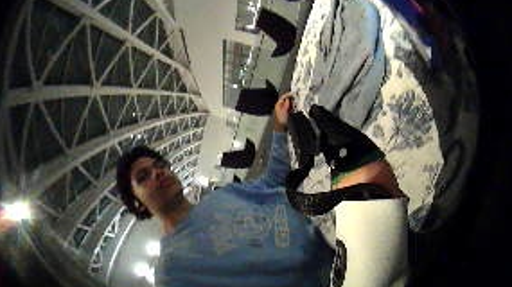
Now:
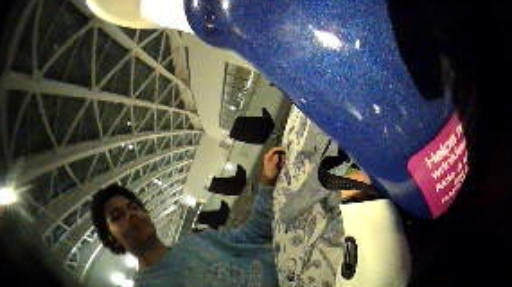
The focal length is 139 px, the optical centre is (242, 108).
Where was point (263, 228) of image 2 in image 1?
[281, 176]
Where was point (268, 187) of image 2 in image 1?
[282, 133]
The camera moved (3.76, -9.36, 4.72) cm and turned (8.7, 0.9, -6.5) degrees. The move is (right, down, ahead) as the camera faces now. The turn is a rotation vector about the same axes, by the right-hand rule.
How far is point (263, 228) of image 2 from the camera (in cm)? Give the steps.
Match in image 1: (281, 176)
Lens distortion: too large to triangulate
Depth ≈ 40.0 cm
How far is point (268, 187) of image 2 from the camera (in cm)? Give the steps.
Match in image 1: (282, 133)
Lens distortion: too large to triangulate
Depth ≈ 47.0 cm
